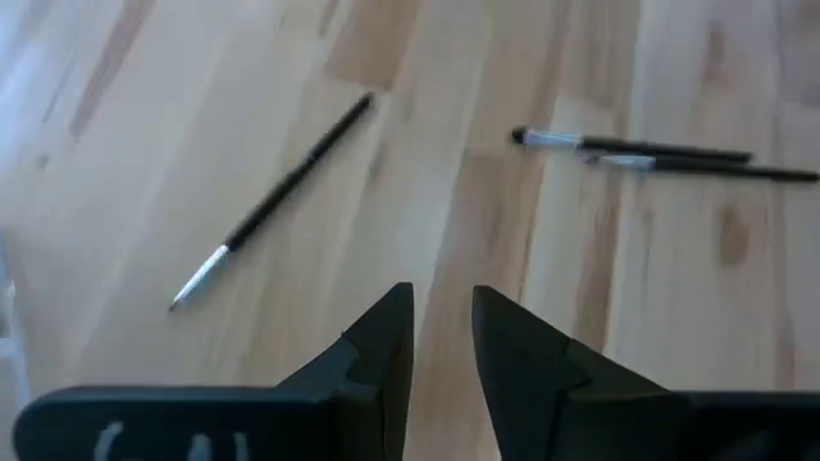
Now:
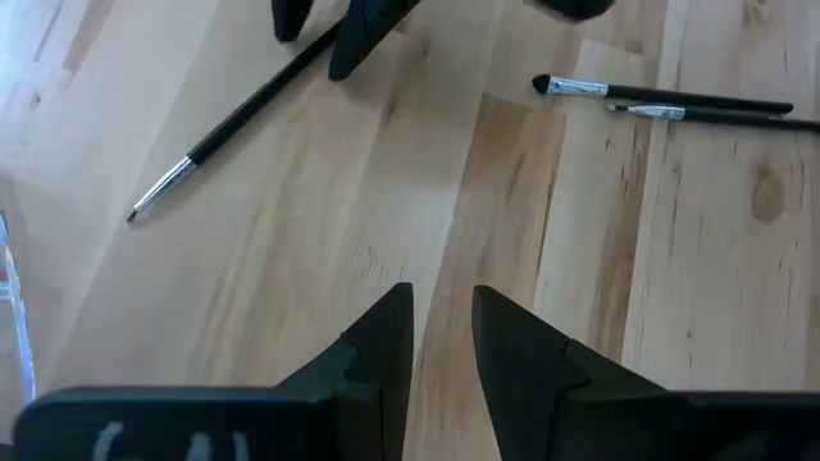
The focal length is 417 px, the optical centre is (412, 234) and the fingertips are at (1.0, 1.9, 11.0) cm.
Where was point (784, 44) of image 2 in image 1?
[742, 96]
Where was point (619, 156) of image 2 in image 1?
[594, 203]
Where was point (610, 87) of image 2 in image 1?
[584, 138]
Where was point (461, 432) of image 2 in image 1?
out of view
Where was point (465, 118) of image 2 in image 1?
[448, 169]
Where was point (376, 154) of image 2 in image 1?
[362, 211]
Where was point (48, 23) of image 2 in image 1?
[56, 86]
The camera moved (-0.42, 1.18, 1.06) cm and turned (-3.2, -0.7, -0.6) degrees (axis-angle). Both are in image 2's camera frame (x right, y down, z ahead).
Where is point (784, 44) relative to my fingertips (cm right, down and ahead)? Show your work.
In image 1: (742, 96)
Lens distortion: small
With the camera's turn undone = (742, 96) rotated by (3.2, 0.7, 0.6) degrees = (759, 72)
Shift in y = 72 - 44 = 28 px
Pixels from centre = 72 - 234 = -162 px
Depth = (focal length * move down - pixels from centre * move ahead) / shift = (417 * 1.18 - (-162) * 1.06) / 28 = (492.06 - (-171.72)) / 28 = 663.78 / 28 = 23.7 cm
Right of the camera ≈ 21.4 cm
Down from the camera ≈ -11.0 cm
Offset = (right, down, depth) - fingertips = (21.4, -11.0, 23.7) - (1.0, 1.9, 11.0) = (20.4, -12.9, 12.7) cm
Would closing now pinch that exact spot? no
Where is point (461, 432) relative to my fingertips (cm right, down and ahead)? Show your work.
In image 1: out of view, so can't triangulate
Estimated depth ≈ 16.4 cm
Right of the camera = (x - centre x) * depth / focal length = (461 - 412) * 16.4 / 417 = 1.9 cm
Down from the camera = (y - centre y) * depth / focal length = (432 - 234) * 16.4 / 417 = 7.8 cm
Offset = (right, down, depth) - fingertips = (1.9, 7.8, 16.4) - (1.0, 1.9, 11.0) = (0.9, 5.9, 5.4) cm
Would closing now pinch that exact spot? no
